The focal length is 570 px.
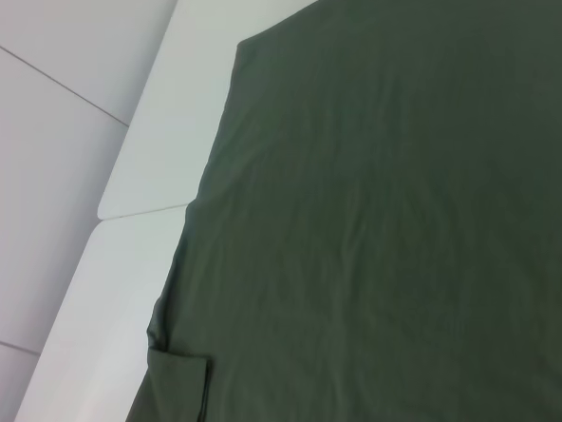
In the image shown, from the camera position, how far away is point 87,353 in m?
0.712

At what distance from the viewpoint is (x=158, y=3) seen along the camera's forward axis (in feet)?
3.318

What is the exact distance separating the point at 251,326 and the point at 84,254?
1.380 feet

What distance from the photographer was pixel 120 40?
3.170 ft

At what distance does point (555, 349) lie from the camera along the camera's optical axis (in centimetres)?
33.0

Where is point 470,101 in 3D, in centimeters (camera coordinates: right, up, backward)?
(15.0, 8.7, -45.5)

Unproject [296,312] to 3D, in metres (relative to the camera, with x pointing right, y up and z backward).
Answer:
(0.013, -0.086, -0.488)

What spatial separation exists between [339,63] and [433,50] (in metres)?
0.119

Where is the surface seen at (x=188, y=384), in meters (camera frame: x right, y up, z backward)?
(-0.086, -0.162, -0.541)

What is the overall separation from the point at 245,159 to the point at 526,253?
35.5 cm

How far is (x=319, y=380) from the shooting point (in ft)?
1.442

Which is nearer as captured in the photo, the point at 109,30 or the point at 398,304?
the point at 398,304

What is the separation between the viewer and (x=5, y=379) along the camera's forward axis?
2.730 ft

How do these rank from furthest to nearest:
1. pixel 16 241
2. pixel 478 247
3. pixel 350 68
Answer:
pixel 16 241
pixel 350 68
pixel 478 247

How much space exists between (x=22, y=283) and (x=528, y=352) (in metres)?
0.743

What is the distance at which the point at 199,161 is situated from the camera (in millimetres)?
726

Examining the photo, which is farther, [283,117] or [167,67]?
[167,67]

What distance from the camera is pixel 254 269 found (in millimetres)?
552

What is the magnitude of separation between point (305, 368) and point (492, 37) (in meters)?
0.307

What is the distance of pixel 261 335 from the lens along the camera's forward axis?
50.5 centimetres

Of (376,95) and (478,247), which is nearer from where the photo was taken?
(478,247)

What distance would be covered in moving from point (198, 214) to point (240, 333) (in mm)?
185

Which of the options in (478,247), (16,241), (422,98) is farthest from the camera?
(16,241)
